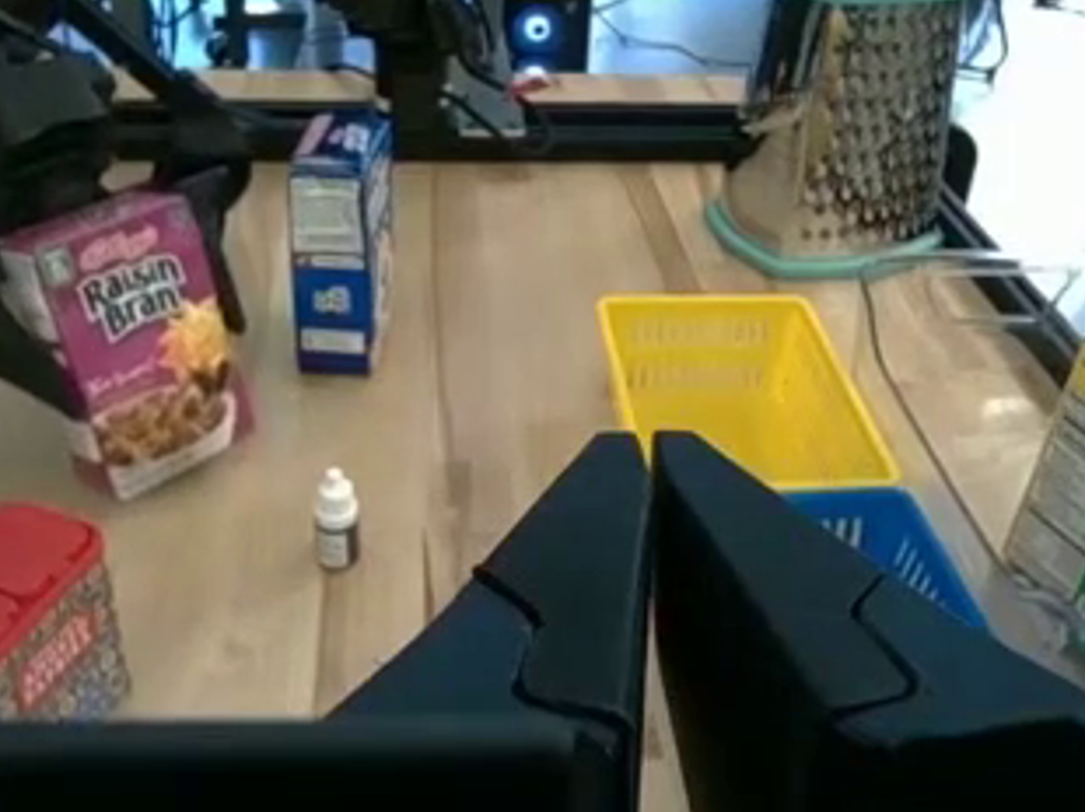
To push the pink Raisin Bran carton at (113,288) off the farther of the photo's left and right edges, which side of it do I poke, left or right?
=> left
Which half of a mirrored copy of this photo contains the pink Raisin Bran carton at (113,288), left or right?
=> right
